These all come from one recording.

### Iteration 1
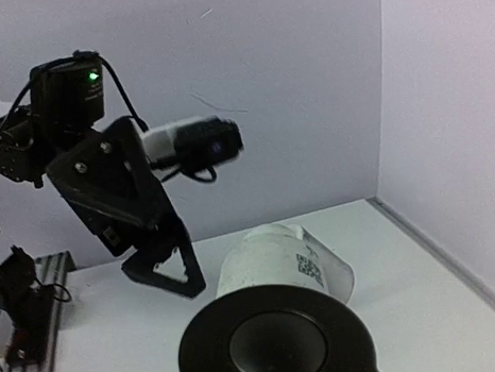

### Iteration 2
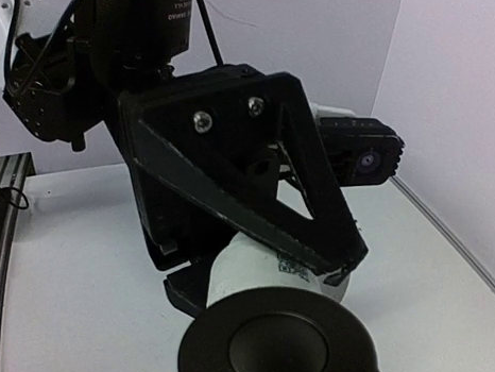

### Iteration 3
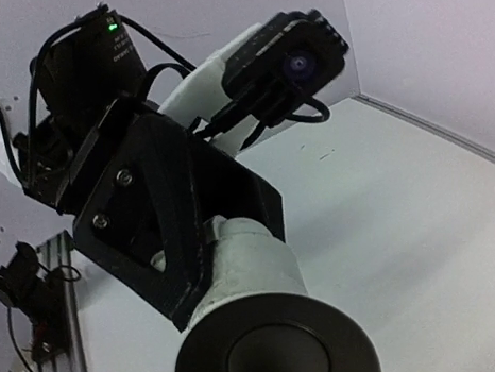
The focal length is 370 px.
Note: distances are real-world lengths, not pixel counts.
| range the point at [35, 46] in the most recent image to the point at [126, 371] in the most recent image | 53.0 cm |
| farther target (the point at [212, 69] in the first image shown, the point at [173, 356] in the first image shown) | The point at [212, 69] in the first image shown |
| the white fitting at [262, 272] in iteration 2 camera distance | 9.8 cm |
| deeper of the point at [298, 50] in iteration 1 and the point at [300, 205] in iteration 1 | The point at [300, 205] in iteration 1 |
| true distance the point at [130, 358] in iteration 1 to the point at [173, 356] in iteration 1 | 7.1 cm |
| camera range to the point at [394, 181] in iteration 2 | 74.2 cm |
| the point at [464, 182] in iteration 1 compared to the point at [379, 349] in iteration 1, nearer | The point at [379, 349] in iteration 1 |
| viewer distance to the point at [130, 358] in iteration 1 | 49.9 cm |
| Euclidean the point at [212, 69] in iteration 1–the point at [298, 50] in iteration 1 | 17.9 cm |
